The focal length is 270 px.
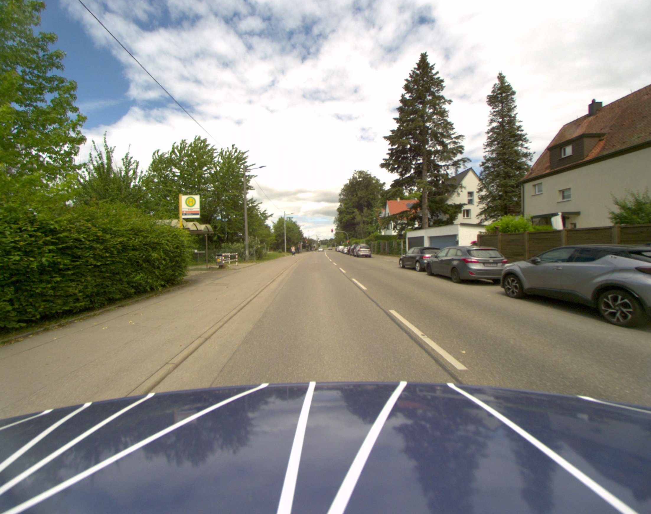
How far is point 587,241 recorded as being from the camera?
10.3 metres

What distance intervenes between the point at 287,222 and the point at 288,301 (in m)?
51.4

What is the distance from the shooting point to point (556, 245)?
38.4ft

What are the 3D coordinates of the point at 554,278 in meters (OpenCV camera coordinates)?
(5.32, 0.50, 6.56)

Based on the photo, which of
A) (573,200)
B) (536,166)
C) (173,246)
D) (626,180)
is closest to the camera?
(173,246)

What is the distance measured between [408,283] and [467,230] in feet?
39.4

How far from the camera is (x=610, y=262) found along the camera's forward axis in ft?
18.3

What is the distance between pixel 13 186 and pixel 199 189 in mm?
18761

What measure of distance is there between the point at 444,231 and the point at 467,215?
18693mm

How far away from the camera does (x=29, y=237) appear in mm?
4596

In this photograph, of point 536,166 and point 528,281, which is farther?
point 536,166

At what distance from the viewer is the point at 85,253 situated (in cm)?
555

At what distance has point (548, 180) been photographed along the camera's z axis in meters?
21.7

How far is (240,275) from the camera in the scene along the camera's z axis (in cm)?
1424

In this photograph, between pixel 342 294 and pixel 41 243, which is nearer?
pixel 41 243

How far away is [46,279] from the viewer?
4675 millimetres

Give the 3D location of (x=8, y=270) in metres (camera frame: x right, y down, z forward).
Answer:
(-5.06, 0.21, 4.05)

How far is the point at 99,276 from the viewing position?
5.97m

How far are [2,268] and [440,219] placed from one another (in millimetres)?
37785

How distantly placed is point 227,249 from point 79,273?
62.0 feet

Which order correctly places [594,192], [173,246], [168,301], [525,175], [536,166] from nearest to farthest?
[168,301] → [173,246] → [594,192] → [536,166] → [525,175]

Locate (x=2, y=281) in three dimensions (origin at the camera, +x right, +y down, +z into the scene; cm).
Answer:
(-521, 39, 410)

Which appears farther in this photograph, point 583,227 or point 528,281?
point 583,227
